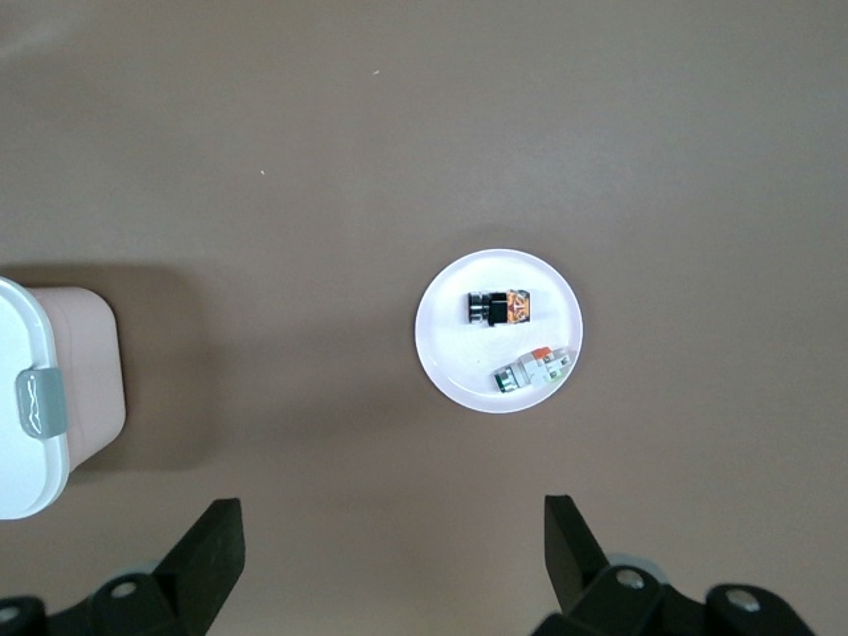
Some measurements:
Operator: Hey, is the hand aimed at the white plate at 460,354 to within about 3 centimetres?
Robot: No
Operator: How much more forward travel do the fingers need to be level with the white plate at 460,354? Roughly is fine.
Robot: Around 42 centimetres
